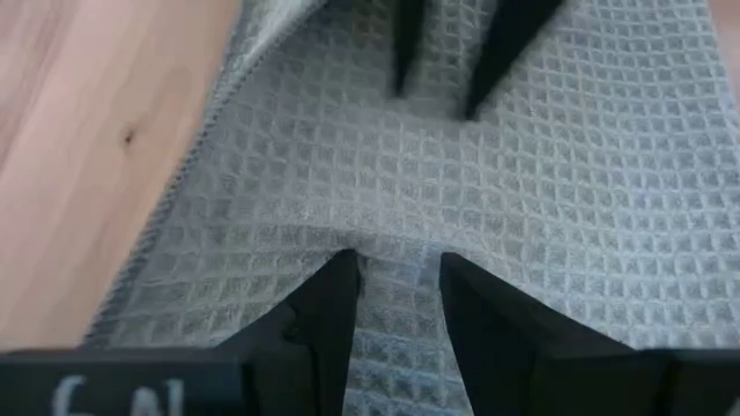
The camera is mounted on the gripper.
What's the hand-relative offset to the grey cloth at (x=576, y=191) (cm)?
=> right 6 centimetres, up 2 centimetres, forward 2 centimetres
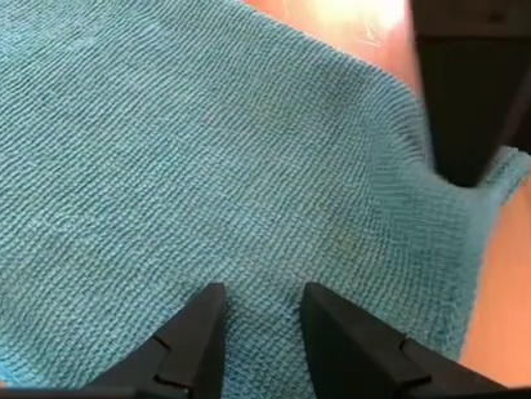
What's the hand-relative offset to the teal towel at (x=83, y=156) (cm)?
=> left 5 centimetres, up 3 centimetres, forward 3 centimetres
